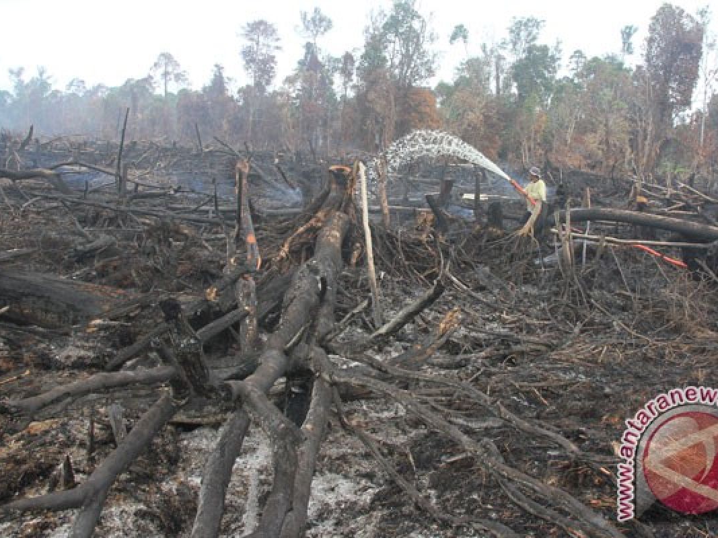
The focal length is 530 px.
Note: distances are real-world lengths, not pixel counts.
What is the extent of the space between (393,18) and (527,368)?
29253mm

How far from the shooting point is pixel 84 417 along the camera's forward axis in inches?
116

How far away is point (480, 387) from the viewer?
10.8 ft

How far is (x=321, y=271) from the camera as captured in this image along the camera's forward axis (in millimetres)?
4018

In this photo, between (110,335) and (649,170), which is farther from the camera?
(649,170)

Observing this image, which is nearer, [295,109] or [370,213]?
[370,213]

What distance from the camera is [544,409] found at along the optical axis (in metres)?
3.00

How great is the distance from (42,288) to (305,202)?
3445mm

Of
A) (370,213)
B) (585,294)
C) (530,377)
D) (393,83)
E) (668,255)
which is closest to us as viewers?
(530,377)

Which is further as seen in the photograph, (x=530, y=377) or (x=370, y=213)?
(x=370, y=213)

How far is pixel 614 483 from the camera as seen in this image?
2.20m

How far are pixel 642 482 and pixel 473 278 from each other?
382 cm

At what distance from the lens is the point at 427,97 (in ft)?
82.4

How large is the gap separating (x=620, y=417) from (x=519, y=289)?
9.33 ft

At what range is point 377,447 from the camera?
239 cm

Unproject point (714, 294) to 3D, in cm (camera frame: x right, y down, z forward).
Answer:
(366, 27, 536)

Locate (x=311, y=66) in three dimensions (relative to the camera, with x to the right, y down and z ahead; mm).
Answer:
(-3322, -14280, 37417)

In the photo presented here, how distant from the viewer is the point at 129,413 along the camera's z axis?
2953 millimetres

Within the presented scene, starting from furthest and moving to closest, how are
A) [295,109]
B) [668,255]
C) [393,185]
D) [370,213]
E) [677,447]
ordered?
1. [295,109]
2. [393,185]
3. [370,213]
4. [668,255]
5. [677,447]

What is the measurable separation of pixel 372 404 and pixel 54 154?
1655cm

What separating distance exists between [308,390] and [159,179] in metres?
13.2

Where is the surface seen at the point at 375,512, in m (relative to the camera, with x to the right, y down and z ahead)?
(0.07, 1.07, 2.33)

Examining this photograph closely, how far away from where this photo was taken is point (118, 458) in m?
1.44
